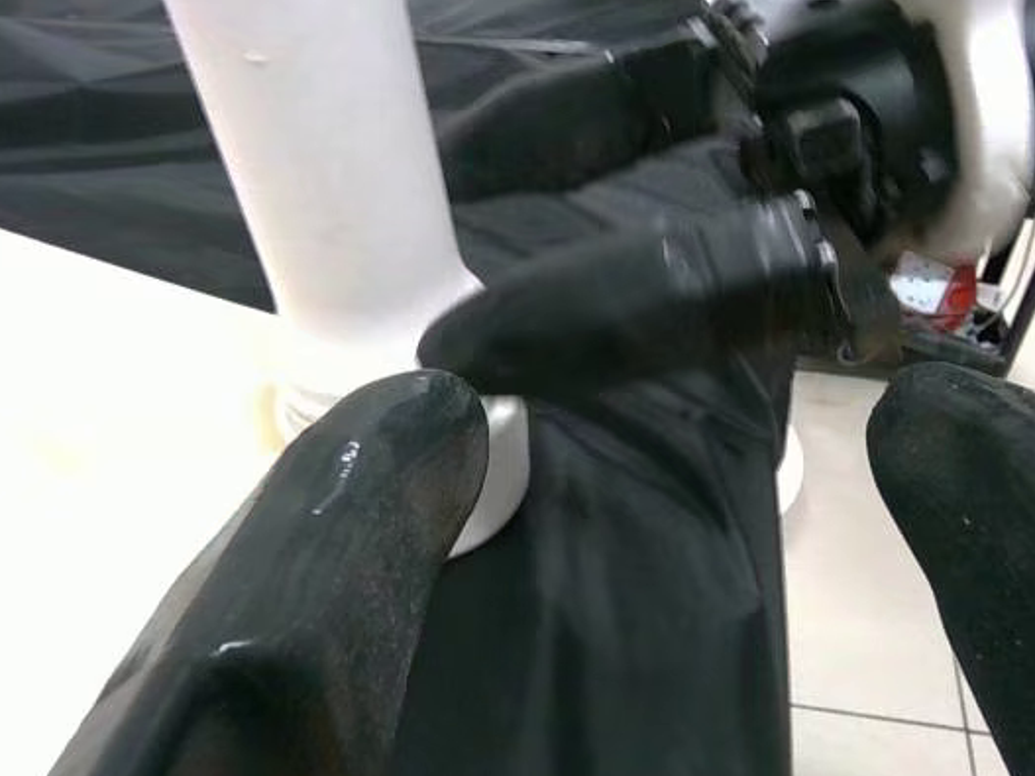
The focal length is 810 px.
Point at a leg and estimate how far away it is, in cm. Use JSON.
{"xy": [307, 126], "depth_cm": 13.4}
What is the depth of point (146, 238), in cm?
27.2
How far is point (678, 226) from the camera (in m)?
0.135
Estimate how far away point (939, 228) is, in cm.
15.4
